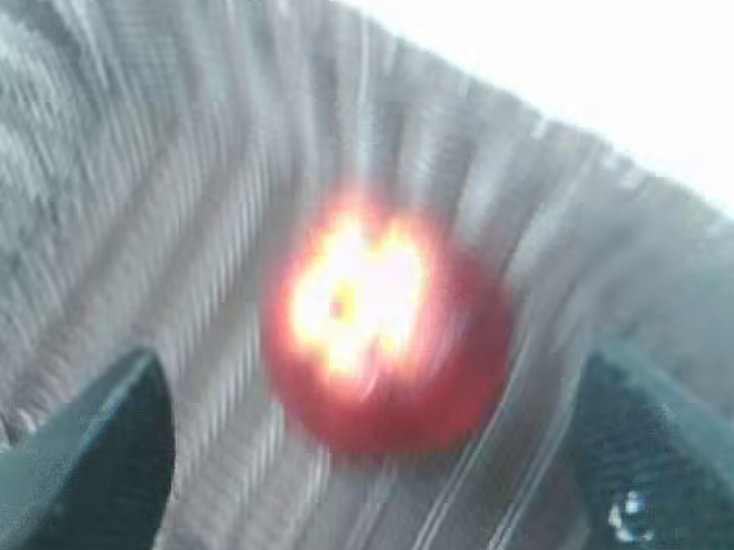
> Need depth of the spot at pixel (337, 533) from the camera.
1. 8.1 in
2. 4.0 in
1
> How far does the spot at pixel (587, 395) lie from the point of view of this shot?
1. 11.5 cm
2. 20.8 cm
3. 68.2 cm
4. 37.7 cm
1
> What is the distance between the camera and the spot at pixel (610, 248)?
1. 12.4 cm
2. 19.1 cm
2
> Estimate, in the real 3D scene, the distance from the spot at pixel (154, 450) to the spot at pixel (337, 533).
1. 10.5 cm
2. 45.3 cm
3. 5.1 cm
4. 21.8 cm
1
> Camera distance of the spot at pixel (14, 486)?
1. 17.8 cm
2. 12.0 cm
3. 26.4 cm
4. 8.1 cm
4
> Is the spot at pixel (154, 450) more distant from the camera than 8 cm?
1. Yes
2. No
1
